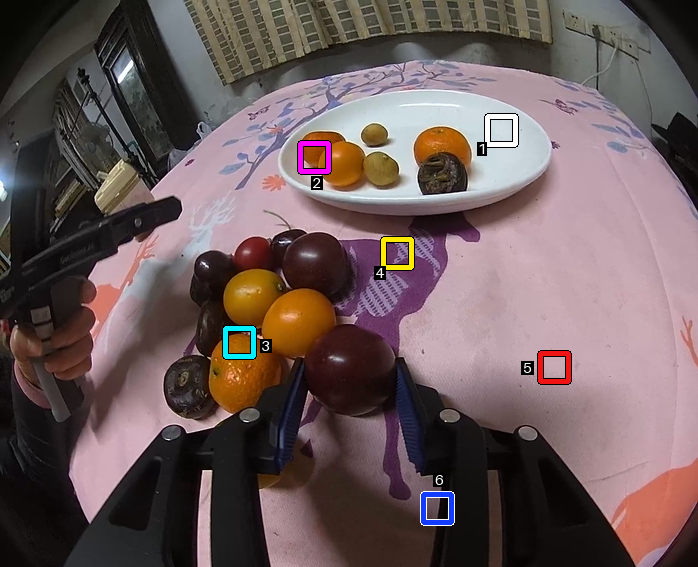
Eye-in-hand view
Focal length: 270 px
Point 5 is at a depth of 10.0 cm.
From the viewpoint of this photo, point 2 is 21.9 cm away.
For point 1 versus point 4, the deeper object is point 1.
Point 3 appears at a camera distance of 12.7 cm.
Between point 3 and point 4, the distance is 10.7 cm.
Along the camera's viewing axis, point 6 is 8.4 cm out.
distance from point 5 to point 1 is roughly 24.2 cm
